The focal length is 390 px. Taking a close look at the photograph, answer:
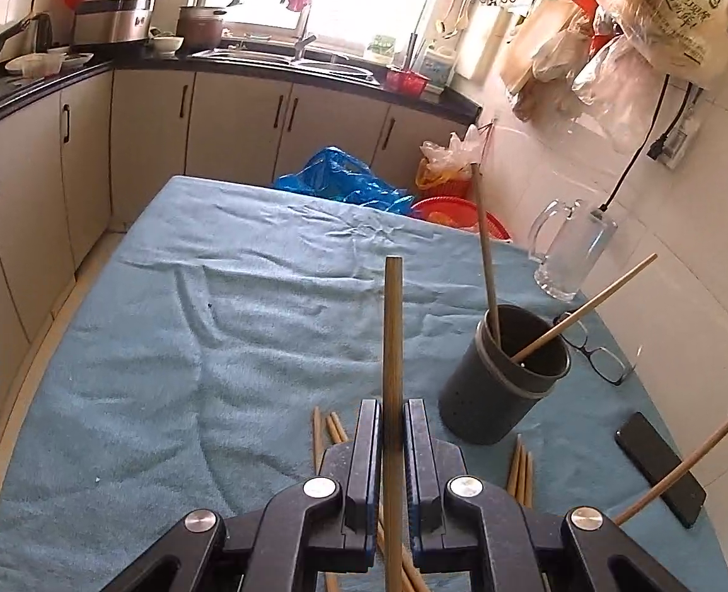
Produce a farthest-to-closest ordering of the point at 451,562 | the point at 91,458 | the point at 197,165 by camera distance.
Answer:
the point at 197,165
the point at 91,458
the point at 451,562

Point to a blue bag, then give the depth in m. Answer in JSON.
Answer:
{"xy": [339, 181], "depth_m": 0.909}

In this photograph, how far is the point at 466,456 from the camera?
301 mm

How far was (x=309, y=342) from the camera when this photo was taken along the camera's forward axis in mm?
355

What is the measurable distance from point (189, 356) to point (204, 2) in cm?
197.2

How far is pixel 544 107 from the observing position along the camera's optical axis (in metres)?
0.934

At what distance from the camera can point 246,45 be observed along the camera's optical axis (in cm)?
150.8

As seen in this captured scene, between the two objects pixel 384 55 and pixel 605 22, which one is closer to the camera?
pixel 605 22

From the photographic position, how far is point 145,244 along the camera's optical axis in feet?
1.282

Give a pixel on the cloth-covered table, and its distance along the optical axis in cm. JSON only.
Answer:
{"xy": [145, 332], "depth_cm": 30.3}

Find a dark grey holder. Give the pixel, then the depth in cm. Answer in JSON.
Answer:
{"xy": [490, 401], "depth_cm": 28.0}

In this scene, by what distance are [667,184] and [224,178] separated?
1.443 m

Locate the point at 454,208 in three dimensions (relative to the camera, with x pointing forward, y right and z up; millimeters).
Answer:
(1027, 244, 242)

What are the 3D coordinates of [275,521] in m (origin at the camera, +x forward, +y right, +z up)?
(0.067, -0.019, -0.045)

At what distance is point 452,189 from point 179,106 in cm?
105.1

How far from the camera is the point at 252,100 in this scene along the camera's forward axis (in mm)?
1239

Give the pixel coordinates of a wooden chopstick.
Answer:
[391, 318]

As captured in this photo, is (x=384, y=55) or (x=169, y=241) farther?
(x=384, y=55)

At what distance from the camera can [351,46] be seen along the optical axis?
1.658m

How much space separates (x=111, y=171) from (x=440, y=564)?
1741mm

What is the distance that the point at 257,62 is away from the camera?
1214mm
